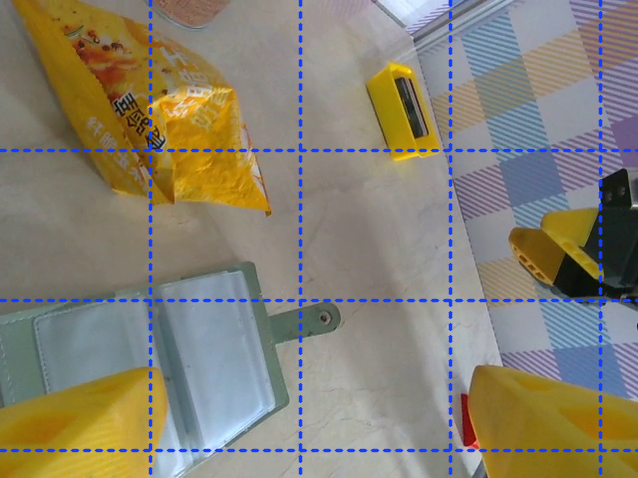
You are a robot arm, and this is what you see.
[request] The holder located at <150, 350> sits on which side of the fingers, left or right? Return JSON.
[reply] {"estimate": "left"}
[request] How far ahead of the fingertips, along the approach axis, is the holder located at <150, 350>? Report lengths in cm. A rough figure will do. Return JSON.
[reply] {"estimate_cm": 9}
